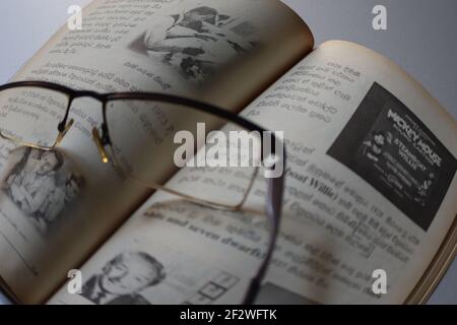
The distance between the lens and the eyeglass temple arm is 0.299 m.
